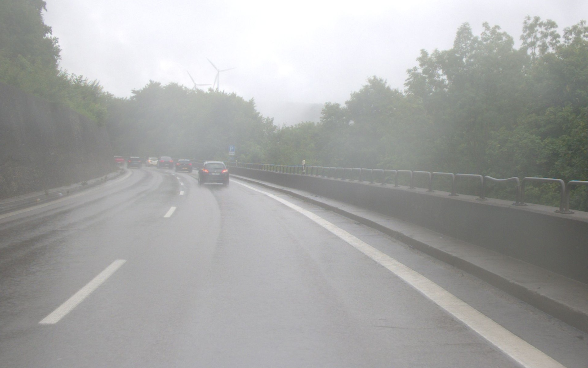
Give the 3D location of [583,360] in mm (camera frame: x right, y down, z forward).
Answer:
(2293, 1409, 8265)

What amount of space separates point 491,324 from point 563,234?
117 inches

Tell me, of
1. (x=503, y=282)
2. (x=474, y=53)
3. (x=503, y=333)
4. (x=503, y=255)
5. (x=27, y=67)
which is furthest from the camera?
(x=474, y=53)

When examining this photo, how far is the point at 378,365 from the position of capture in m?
8.02

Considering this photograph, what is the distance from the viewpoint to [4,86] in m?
37.2

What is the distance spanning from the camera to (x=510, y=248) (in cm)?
1507

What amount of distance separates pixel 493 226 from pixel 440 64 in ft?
153

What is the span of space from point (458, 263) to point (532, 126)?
33021 mm

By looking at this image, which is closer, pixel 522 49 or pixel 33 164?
pixel 33 164

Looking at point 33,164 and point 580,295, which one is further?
point 33,164

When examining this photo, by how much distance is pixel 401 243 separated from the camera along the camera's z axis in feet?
63.0

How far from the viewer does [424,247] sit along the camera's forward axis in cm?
1788

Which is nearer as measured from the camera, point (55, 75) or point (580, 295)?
point (580, 295)

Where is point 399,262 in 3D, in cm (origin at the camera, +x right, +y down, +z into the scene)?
(161, 122, 1566)

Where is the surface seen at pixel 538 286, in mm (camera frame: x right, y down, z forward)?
(2712, 1163, 11558)

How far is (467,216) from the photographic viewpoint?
18202mm

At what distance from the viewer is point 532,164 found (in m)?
44.6

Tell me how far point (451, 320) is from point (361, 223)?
15.0 meters

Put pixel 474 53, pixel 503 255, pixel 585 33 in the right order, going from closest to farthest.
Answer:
1. pixel 503 255
2. pixel 585 33
3. pixel 474 53

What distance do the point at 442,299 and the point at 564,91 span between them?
120 ft

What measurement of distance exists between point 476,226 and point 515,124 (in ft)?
137

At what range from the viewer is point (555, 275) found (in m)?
12.7

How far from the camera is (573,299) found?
1077 centimetres
